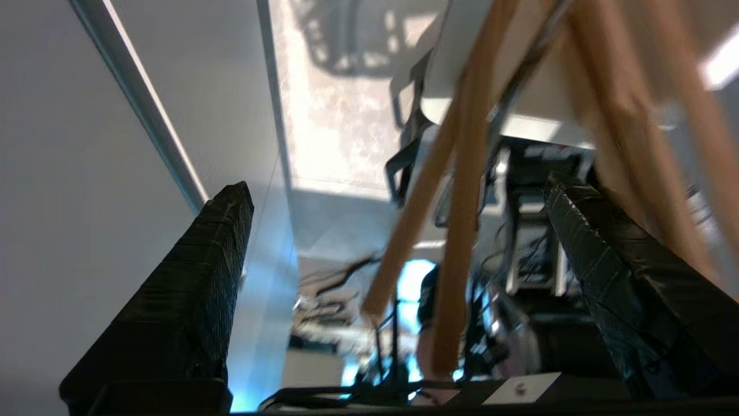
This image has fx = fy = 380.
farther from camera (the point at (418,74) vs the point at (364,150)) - The point at (364,150).
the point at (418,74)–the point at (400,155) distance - 20.4cm.
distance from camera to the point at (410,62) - 76.3cm.
